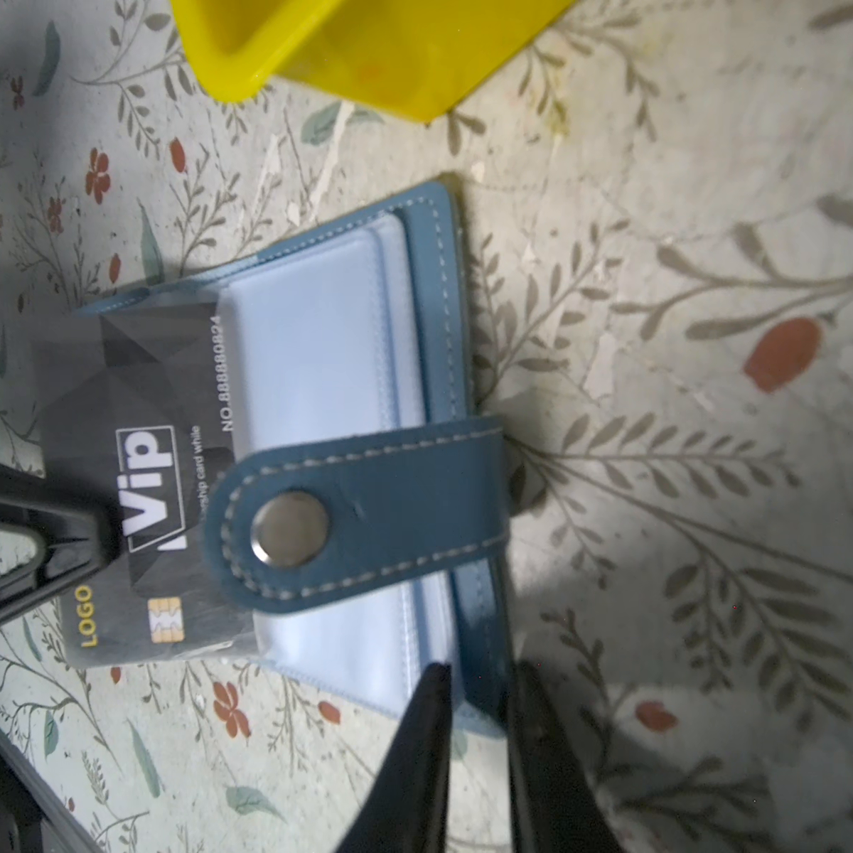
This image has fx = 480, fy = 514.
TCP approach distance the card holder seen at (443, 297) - 29 millimetres.
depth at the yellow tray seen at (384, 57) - 67 millimetres.
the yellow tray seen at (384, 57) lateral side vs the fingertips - Left.
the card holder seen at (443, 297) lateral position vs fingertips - Left by 8 millimetres.
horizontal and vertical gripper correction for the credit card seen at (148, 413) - Left by 88 millimetres, then up by 34 millimetres.
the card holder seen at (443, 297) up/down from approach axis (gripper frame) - Up by 66 millimetres.
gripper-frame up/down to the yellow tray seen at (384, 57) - Up by 100 millimetres.
